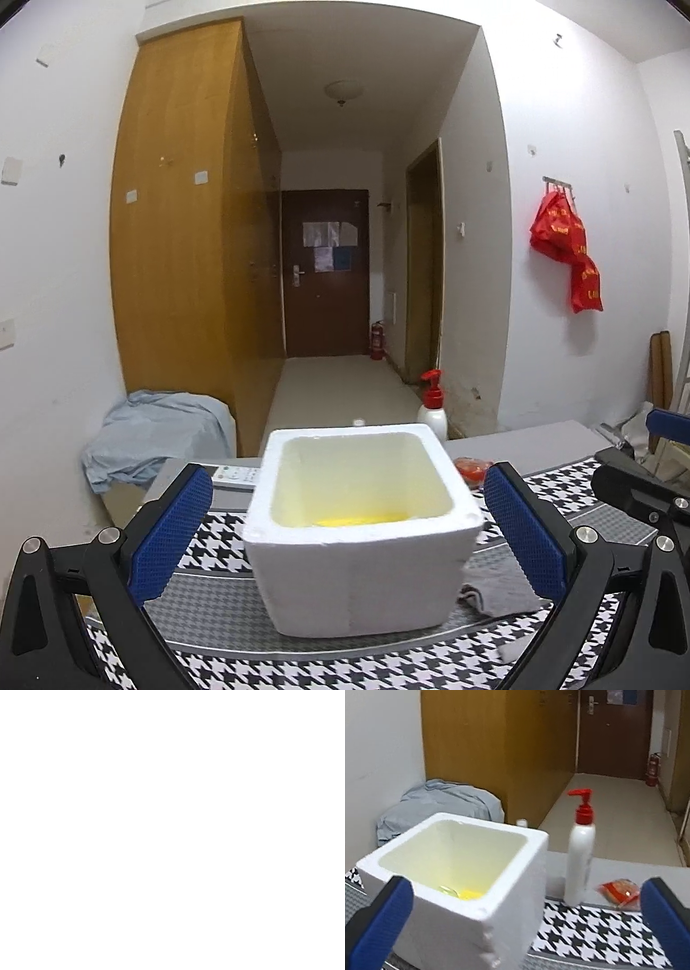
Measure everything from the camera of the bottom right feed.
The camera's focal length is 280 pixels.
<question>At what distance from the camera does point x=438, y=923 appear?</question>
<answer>The depth is 0.24 meters.</answer>
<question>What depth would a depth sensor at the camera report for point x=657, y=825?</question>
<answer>Depth: 2.34 meters.</answer>
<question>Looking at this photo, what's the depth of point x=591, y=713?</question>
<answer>Point x=591, y=713 sits about 3.43 meters away.</answer>
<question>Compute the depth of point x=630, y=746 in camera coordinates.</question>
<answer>That's 3.43 meters.</answer>
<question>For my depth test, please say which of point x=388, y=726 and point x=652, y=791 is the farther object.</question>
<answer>My answer is point x=652, y=791.</answer>
